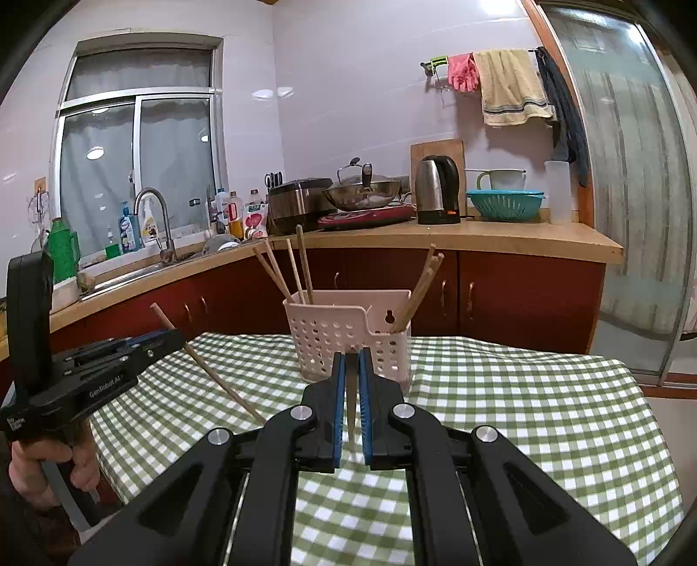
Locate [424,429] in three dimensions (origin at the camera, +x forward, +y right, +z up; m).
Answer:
(0.063, 0.019, -0.036)

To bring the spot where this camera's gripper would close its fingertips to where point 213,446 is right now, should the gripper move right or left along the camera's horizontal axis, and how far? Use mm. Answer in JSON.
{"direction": "left", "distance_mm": 36}

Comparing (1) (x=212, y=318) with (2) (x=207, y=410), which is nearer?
(2) (x=207, y=410)

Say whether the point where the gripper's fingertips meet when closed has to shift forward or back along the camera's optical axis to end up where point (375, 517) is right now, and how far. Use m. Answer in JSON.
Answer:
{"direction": "forward", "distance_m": 0.064}

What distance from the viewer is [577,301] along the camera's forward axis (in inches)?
17.20

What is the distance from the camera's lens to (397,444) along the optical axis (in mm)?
63

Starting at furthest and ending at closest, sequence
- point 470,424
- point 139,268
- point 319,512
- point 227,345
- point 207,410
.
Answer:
point 139,268
point 227,345
point 207,410
point 470,424
point 319,512

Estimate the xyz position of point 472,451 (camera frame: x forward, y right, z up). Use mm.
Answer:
(56, 32, -42)

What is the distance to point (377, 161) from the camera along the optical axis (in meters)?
1.246

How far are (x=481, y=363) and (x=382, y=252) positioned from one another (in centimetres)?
42.7

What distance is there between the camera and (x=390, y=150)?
1180mm

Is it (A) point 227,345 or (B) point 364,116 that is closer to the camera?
(A) point 227,345

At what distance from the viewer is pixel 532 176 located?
32.20 inches

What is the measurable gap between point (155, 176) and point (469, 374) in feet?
5.820

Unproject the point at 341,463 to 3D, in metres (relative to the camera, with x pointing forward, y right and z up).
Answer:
(0.270, -0.011, -0.200)

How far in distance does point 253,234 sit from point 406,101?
100.3 centimetres

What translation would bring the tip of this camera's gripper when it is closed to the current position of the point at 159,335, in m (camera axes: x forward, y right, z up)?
(0.038, -0.150, 0.004)

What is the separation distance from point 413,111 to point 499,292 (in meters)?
0.982

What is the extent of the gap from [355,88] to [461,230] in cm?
113.2

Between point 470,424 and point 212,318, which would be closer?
point 470,424

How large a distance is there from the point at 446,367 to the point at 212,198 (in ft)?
4.552

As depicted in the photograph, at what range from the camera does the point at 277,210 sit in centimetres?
111.2

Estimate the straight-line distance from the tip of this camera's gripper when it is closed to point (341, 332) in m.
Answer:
0.241

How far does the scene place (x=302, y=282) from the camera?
1.017 m

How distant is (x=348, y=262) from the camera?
2.719ft

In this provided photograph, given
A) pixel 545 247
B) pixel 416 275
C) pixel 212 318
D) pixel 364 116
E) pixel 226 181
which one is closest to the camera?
pixel 545 247

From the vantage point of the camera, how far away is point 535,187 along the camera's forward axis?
0.827 meters
